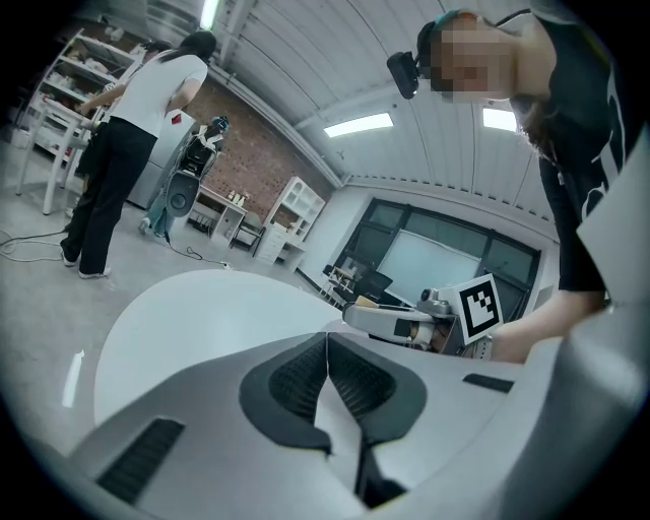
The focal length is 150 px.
**Q: distance between the surface at column 371, row 282 and the surface at column 210, row 243?**
about 2.64m

**Report the depth value at the surface at column 371, row 282.**
about 2.32m

**What's the straight distance from the surface at column 221, row 259 over to the surface at column 397, row 145?**
about 3.16m

**How far into the scene is the surface at column 205, row 209, counting from the camera?**
about 2.31m

**I'm wondering how far the surface at column 303, row 216 is from the surface at column 205, row 209.**
about 2.07m

